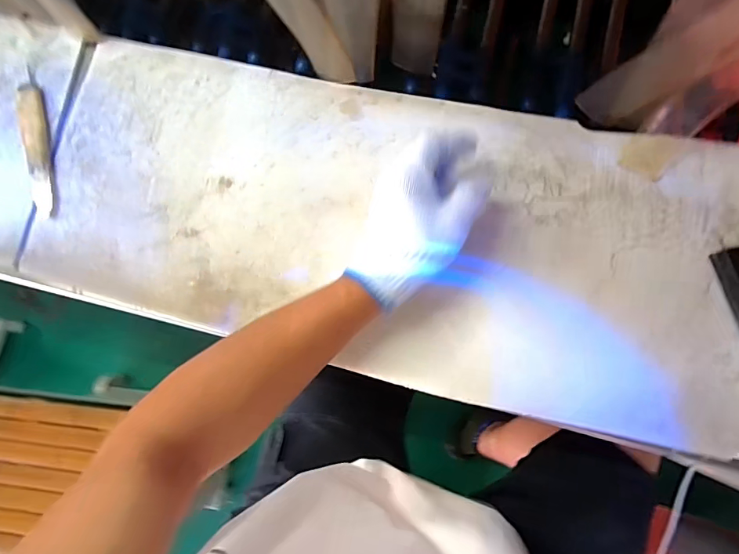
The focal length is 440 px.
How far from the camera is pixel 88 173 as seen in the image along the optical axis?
0.516m

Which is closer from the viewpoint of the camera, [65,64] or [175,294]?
[175,294]

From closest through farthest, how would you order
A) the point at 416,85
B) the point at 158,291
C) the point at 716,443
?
the point at 716,443 → the point at 158,291 → the point at 416,85

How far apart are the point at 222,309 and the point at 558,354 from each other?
1.135ft

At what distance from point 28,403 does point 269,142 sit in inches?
24.71

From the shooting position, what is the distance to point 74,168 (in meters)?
0.518

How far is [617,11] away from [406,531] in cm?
60.4

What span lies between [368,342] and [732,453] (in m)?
0.344

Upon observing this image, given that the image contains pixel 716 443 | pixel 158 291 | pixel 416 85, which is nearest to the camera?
pixel 716 443

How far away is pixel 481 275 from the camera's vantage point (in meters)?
0.450

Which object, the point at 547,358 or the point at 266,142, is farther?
the point at 266,142

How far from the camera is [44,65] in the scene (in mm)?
545

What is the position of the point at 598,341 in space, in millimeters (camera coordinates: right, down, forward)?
(222, 63, 430)

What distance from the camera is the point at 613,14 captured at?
0.522 meters

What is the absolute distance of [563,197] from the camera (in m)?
0.447

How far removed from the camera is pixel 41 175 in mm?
512

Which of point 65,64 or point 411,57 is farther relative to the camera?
point 65,64

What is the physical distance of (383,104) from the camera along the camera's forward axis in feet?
1.593

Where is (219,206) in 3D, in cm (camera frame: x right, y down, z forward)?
(-16.6, -7.8, 48.9)

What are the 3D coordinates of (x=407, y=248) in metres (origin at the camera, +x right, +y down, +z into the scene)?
(0.032, -0.024, 0.371)

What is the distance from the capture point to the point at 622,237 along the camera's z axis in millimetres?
436

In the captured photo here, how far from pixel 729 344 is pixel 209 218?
20.97 inches

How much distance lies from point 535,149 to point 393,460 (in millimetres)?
441
